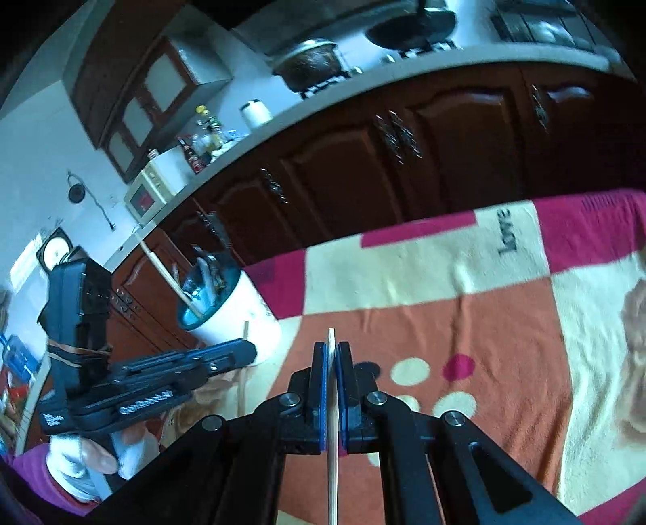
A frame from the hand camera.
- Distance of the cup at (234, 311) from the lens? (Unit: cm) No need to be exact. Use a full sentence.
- Looking through the camera, the cup at (234, 311) is about 29 cm away.
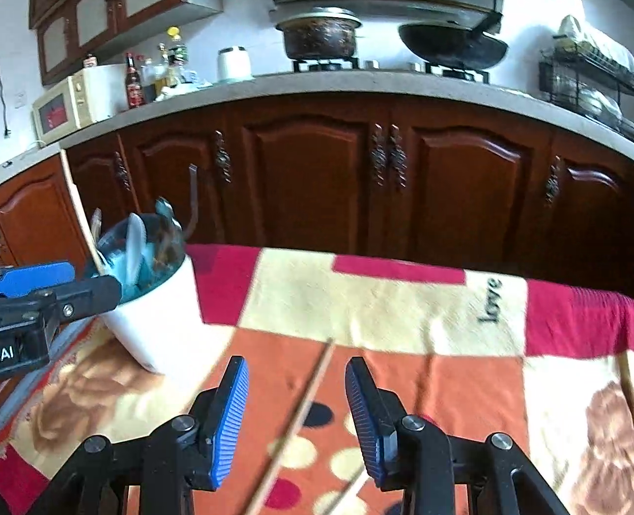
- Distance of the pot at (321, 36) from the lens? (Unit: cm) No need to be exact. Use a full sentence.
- Looking through the camera, the pot at (321, 36) is about 68 cm away.
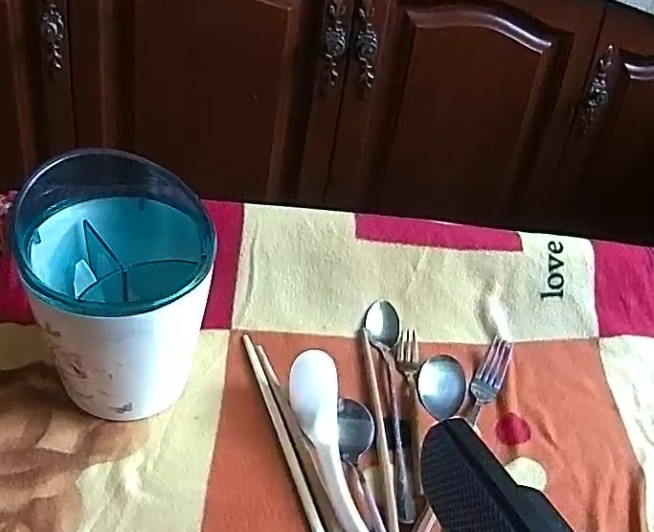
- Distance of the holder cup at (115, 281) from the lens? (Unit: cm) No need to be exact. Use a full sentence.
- Looking through the camera, the holder cup at (115, 281) is about 34 cm away.
